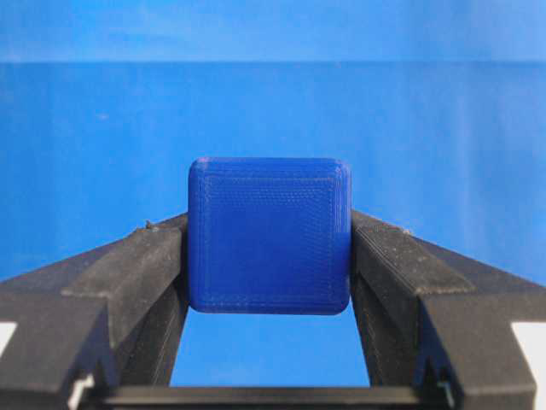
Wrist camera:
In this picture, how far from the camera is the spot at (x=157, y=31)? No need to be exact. 38 cm.
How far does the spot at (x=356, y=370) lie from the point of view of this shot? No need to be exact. 38 cm.
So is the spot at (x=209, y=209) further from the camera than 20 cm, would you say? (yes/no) No.
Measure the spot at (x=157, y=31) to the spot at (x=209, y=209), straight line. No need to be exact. 28 cm.
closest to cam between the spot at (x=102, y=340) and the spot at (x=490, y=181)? The spot at (x=102, y=340).
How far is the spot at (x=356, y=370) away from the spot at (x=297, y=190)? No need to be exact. 28 cm.
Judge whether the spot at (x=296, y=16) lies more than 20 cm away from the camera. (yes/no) Yes.
